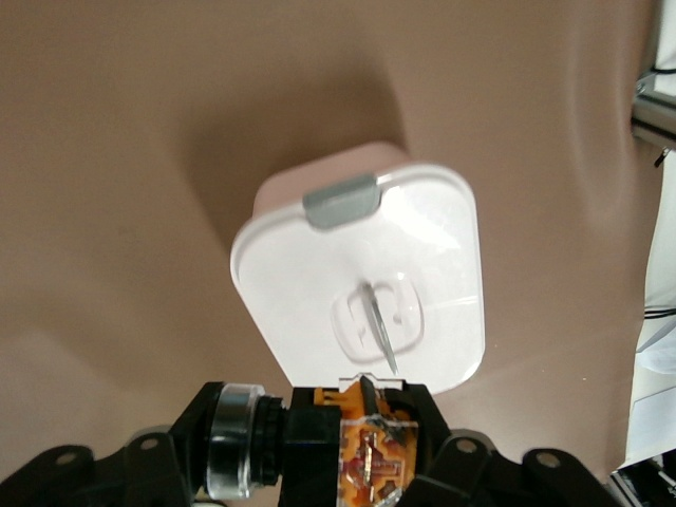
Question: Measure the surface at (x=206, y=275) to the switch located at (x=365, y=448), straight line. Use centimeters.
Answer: That's roughly 46.8 centimeters.

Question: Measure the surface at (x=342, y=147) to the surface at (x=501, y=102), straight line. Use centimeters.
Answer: That's roughly 19.8 centimeters.

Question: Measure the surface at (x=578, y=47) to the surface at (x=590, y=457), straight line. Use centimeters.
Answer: That's roughly 113.6 centimeters.

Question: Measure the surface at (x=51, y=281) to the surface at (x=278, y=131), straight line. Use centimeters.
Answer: That's roughly 34.6 centimeters.

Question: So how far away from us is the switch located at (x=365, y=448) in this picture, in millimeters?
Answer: Close to 124 millimeters.

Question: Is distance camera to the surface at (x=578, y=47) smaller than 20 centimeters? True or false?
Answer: False

